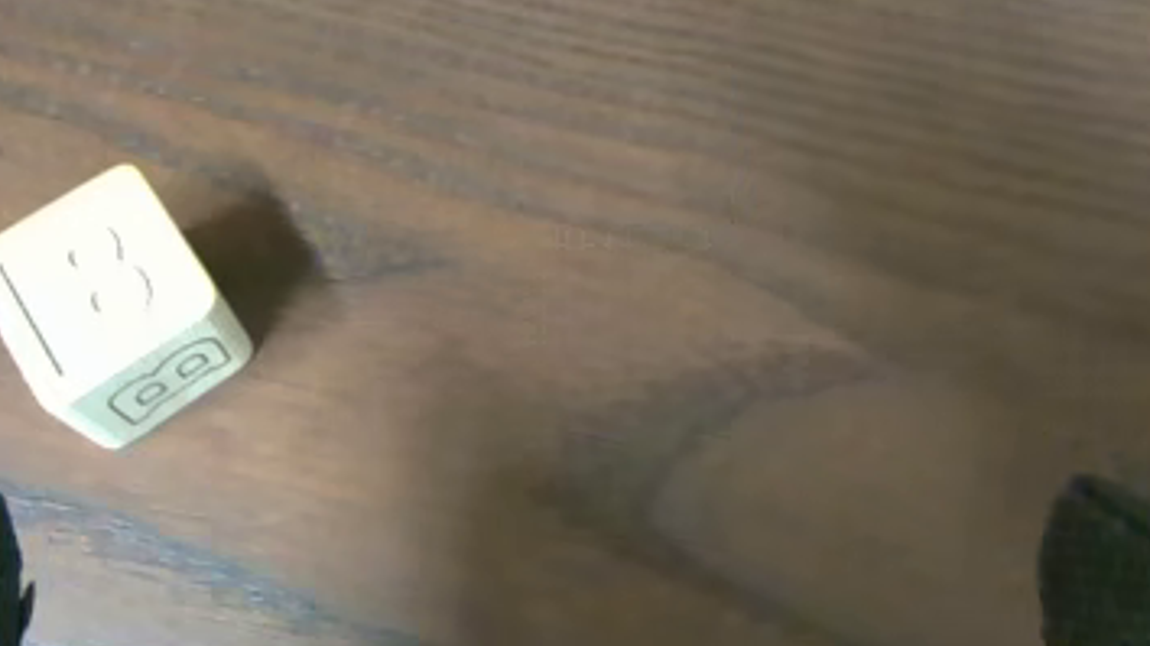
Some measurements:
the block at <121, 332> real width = 29 mm.
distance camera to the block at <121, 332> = 158 mm.
